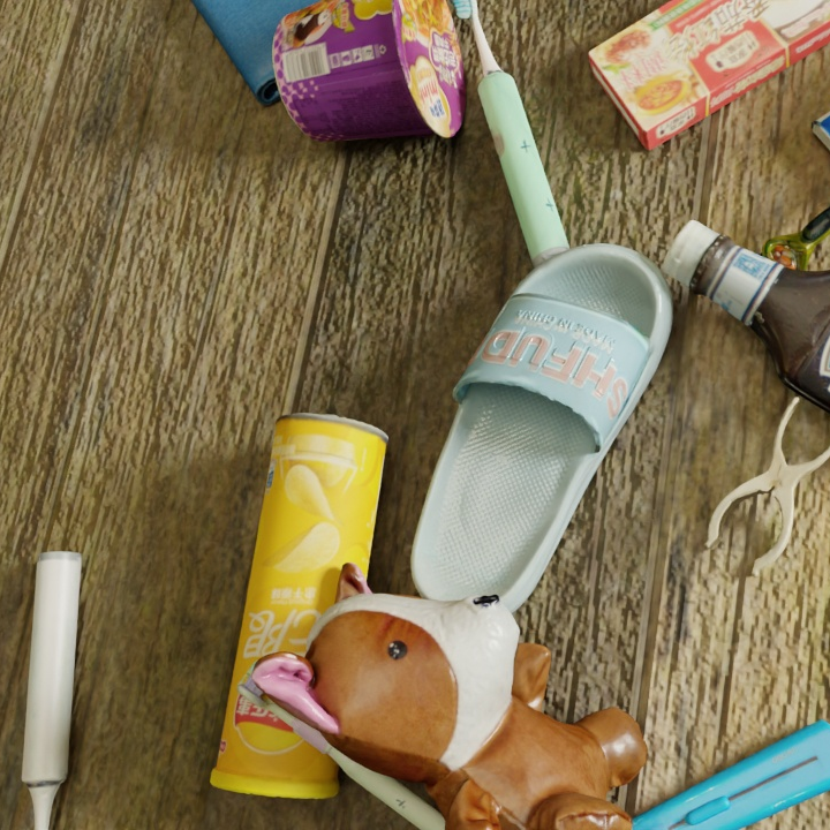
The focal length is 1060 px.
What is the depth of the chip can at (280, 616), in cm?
61.9
